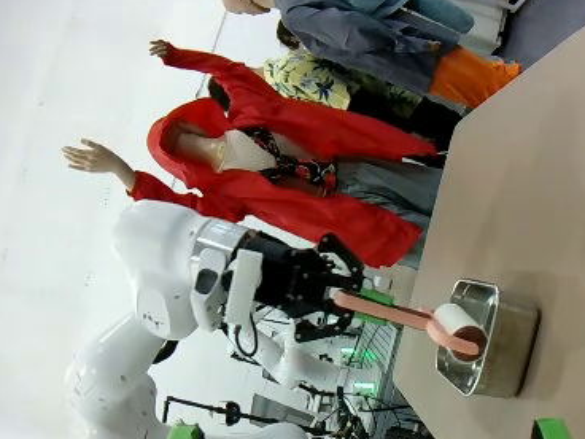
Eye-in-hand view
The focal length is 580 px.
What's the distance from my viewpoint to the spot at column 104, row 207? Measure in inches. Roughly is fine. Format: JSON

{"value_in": 190}

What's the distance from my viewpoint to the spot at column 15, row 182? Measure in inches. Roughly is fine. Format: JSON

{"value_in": 182}

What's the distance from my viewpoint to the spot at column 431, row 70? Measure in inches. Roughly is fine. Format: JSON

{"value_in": 85}

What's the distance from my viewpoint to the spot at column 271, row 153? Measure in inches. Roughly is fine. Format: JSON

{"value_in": 74}

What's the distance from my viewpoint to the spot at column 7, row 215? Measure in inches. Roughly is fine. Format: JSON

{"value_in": 181}

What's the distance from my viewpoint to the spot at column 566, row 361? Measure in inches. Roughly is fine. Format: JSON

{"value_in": 19}

